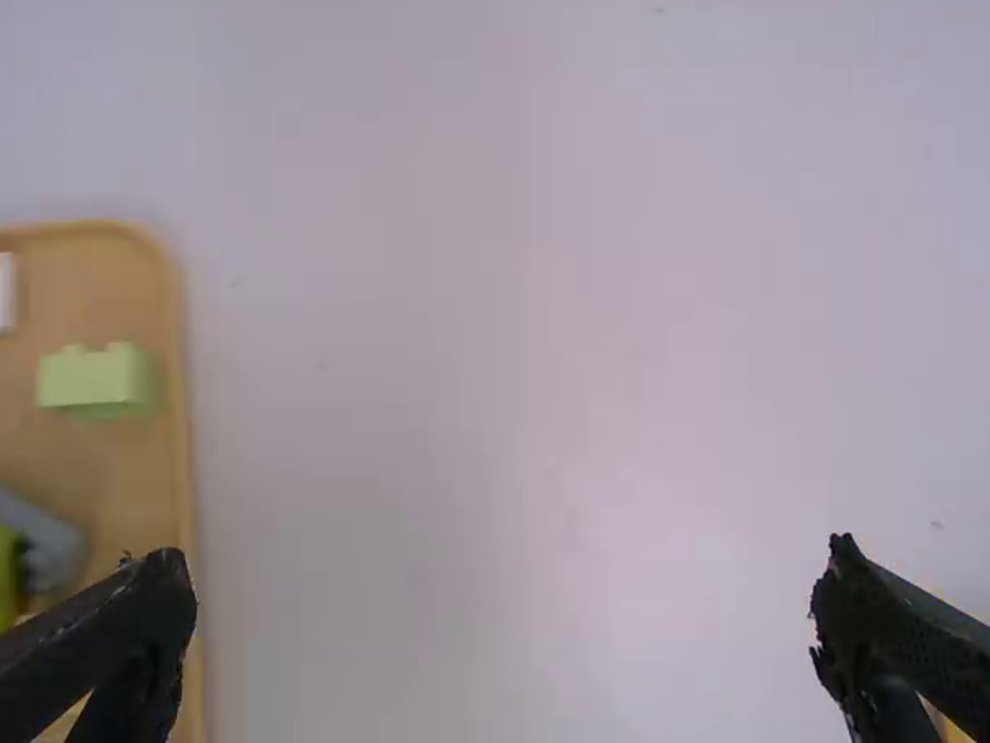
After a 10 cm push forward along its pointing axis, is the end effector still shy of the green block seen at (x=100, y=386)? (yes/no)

Yes.

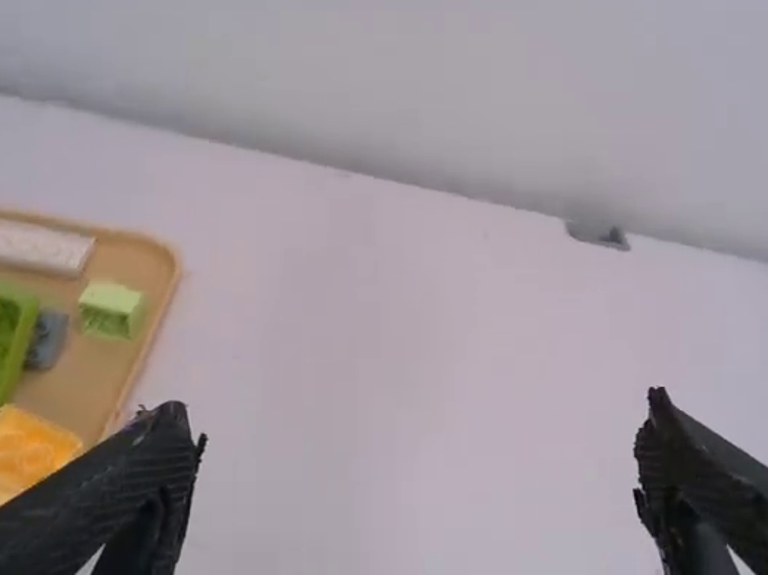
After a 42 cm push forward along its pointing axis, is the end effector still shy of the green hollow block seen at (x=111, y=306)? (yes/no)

No.

